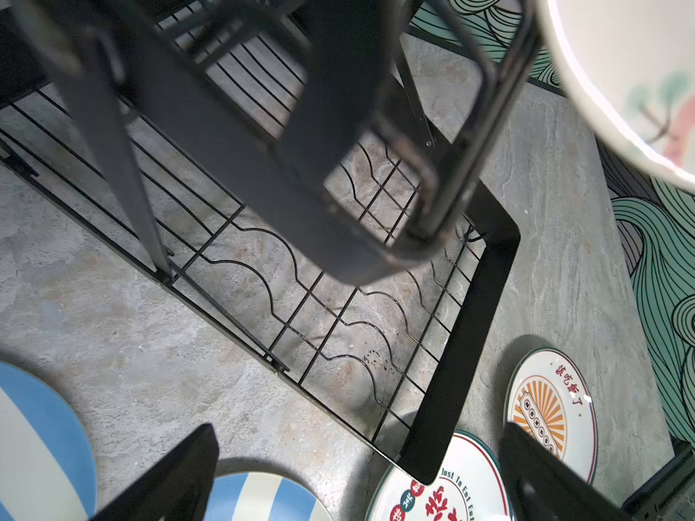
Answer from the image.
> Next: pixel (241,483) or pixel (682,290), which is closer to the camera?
pixel (241,483)
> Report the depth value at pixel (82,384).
210 mm
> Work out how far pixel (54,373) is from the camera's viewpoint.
206 mm
